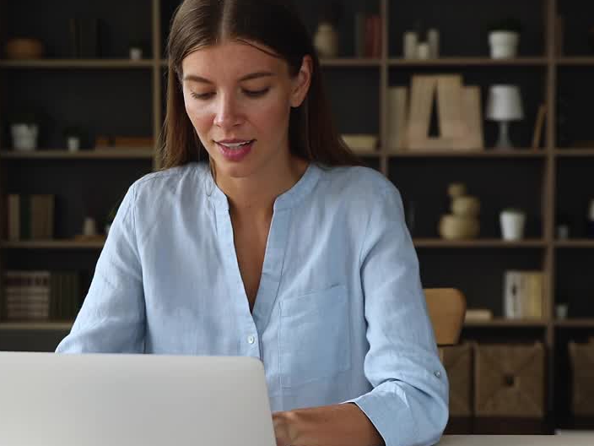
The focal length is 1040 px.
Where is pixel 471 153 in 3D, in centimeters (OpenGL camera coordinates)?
(78, 31, -469)

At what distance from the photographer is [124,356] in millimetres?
994

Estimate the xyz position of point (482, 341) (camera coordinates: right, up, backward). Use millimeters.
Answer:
(869, -557, -4871)

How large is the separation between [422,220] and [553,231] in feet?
2.07

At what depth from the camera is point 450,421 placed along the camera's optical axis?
14.5ft

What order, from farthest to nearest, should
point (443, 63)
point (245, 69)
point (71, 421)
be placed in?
1. point (443, 63)
2. point (245, 69)
3. point (71, 421)

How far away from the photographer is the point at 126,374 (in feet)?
3.28

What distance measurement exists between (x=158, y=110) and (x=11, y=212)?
840 mm

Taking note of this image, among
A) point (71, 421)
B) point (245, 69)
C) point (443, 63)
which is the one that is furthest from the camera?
point (443, 63)

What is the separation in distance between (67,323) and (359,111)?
1.69 meters

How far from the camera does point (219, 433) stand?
3.31 ft

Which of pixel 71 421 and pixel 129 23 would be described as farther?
pixel 129 23

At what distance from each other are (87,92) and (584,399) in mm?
2726

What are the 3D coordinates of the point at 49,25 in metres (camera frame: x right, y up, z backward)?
(-1.19, 0.95, -4.98)

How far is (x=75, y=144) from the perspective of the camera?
479 centimetres

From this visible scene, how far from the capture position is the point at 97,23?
4.79 m

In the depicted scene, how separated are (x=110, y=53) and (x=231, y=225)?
3.45 m

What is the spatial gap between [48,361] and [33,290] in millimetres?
3882

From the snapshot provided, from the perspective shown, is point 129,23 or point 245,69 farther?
point 129,23

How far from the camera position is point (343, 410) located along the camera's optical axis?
1.30 m

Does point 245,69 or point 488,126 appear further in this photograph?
point 488,126

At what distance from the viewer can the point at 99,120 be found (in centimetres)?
501

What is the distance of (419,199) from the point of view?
16.3 ft
